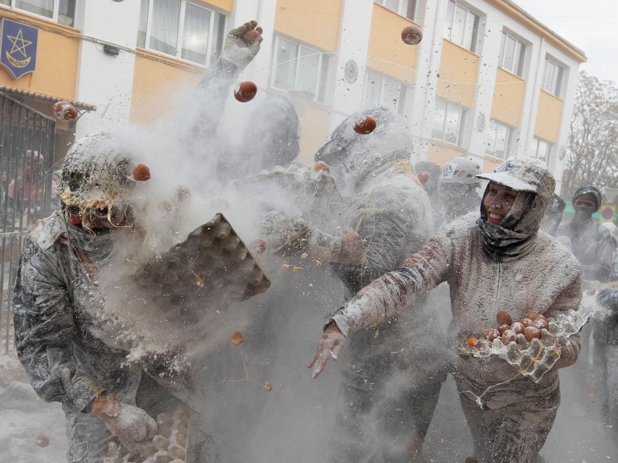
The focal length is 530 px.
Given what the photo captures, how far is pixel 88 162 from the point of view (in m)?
2.20

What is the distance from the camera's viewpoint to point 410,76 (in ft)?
13.6

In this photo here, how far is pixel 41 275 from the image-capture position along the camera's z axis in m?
2.33

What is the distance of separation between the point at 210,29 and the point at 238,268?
4306 mm

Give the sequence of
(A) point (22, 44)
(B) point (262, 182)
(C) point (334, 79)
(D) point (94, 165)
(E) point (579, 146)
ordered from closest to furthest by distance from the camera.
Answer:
(D) point (94, 165) → (B) point (262, 182) → (C) point (334, 79) → (A) point (22, 44) → (E) point (579, 146)

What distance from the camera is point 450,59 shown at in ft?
14.4

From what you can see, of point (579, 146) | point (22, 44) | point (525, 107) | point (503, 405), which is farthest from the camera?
point (579, 146)

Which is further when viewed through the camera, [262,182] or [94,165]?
[262,182]

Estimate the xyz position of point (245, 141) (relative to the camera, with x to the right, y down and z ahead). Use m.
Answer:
(-0.42, -0.61, 3.53)

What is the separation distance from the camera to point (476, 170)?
484cm

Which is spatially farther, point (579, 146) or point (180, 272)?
point (579, 146)

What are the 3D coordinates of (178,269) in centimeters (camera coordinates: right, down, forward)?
(-61, 18, 246)

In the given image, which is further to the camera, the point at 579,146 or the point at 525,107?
the point at 579,146

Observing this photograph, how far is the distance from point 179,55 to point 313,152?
4.93 ft

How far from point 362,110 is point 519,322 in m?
2.10

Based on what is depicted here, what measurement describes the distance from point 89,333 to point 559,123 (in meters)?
5.83

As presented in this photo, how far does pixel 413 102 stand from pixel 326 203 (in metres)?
1.23

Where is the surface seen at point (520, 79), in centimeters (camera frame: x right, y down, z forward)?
(215, -155, 537)

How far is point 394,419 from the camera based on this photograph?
3.44 metres

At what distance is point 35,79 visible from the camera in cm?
694

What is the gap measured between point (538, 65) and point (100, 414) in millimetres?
5636

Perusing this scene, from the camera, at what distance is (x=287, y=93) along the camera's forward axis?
3964 mm

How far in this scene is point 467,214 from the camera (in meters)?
3.01
